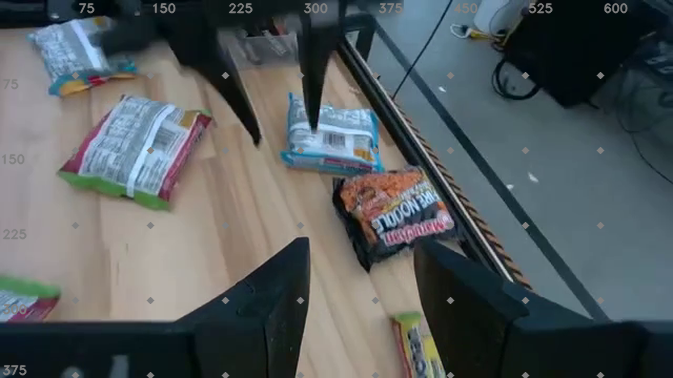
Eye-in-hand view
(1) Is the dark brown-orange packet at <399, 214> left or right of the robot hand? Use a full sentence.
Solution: To bring the tool in line with the dark brown-orange packet at <399, 214>, nudge it right.
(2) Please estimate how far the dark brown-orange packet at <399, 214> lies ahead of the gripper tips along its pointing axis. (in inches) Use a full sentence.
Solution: Along where the gripper points, the separation between its tips and the dark brown-orange packet at <399, 214> is 11 in.
